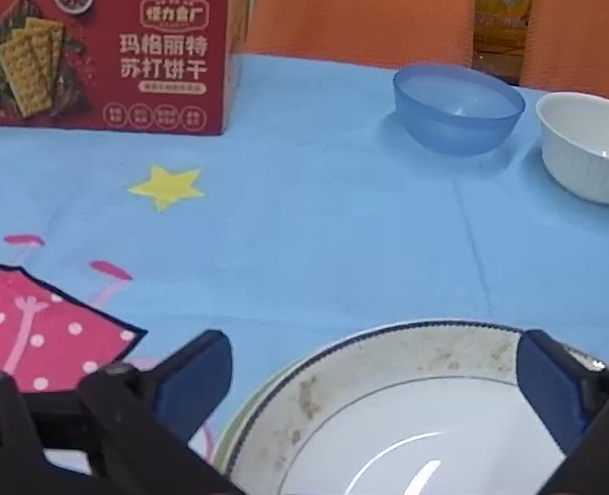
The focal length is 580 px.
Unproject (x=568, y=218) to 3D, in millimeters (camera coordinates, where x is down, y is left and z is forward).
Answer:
(-18, -176, 364)

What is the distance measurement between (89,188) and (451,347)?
24.6cm

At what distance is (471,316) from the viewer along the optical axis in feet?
0.947

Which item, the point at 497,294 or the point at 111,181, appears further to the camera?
the point at 111,181

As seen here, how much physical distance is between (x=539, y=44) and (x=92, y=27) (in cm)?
78.7

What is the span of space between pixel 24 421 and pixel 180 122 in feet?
1.155

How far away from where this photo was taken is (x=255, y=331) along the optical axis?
0.275 metres

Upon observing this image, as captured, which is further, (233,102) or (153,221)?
(233,102)

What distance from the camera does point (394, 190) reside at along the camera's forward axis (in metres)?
0.378

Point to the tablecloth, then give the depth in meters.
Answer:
(301, 211), 0.353 meters

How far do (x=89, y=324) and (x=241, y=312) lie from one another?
7.5 cm

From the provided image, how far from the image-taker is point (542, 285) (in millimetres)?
311

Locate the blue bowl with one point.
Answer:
[457, 109]

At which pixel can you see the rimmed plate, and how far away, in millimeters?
(403,422), 226 millimeters

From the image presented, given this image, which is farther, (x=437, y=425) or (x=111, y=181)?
(x=111, y=181)

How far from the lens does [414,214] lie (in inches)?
14.07

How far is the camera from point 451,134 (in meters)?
0.391

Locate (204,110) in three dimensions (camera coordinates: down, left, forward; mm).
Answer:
(-96, 73, 406)

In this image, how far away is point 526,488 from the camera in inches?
8.11

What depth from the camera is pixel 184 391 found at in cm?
11.8
